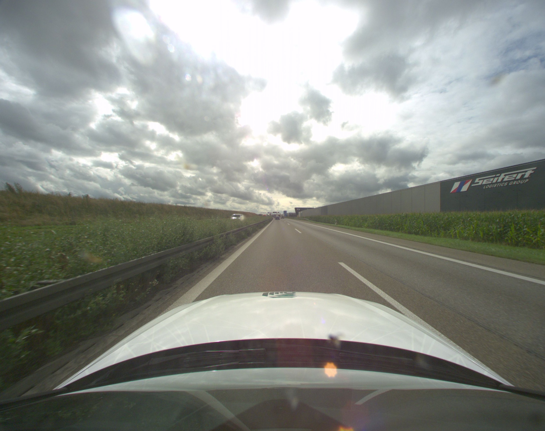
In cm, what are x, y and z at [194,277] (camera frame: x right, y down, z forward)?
(-212, 161, 529)

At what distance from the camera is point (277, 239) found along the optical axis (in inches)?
538

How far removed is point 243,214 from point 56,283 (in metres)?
38.6

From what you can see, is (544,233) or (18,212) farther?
(18,212)

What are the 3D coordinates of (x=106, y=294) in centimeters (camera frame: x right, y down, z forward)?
(-252, 118, 303)

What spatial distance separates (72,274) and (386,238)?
49.8ft

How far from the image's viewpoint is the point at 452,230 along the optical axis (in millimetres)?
14740

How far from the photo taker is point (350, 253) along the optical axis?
8344mm

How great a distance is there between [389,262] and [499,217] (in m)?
12.6

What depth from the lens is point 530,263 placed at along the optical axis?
6.51 metres

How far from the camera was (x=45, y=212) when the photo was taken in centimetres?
2213

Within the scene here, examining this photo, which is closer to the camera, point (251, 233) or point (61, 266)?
point (61, 266)

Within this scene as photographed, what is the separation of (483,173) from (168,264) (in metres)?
82.3

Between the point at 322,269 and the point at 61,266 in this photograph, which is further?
the point at 322,269

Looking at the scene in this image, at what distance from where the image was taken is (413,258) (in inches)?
280

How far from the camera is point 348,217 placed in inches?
1531

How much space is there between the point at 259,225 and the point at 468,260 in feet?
75.1

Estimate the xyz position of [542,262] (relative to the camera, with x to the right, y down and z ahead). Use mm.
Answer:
(8423, 1490, 6448)

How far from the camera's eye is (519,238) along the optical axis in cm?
1069

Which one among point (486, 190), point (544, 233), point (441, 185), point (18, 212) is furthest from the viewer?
point (441, 185)

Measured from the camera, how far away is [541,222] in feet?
34.0

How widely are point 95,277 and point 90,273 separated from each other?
0.32 ft

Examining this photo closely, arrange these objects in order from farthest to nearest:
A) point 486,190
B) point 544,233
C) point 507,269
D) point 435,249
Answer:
point 486,190 → point 544,233 → point 435,249 → point 507,269
